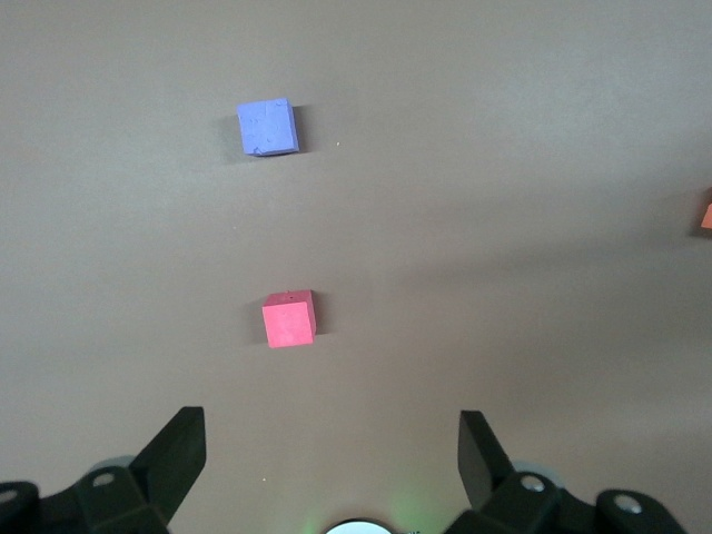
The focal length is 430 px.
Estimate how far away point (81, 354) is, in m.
0.63
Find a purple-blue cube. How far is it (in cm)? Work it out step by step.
Location: (268, 128)
Opposite edges: (264, 101), (271, 155)
Span in the image = √((271 − 264)² + (155 − 101)²) = 54 px
True span ≈ 6.3 cm
Distance = focal length × true span ÷ span in the image = 430 × 6.3 ÷ 54 = 50.2 cm
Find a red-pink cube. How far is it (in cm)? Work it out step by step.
Location: (287, 312)
Opposite edges: (265, 322), (314, 315)
Span in the image = √((314 − 265)² + (322 − 315)²) = 49 px
True span ≈ 6.6 cm
Distance = focal length × true span ÷ span in the image = 430 × 6.6 ÷ 49 = 57.9 cm
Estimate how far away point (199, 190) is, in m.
0.59
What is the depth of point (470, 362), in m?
0.66
